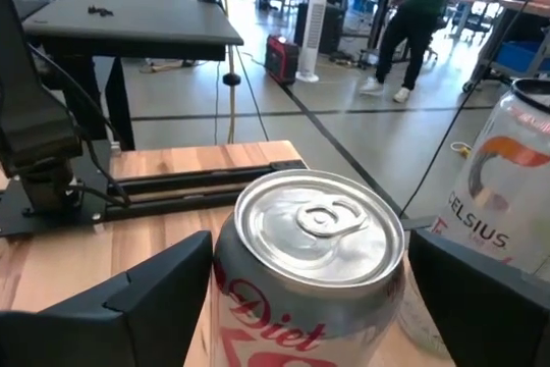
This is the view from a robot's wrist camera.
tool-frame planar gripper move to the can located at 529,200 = right 8.9cm, up 0.3cm
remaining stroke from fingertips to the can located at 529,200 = 2.7cm
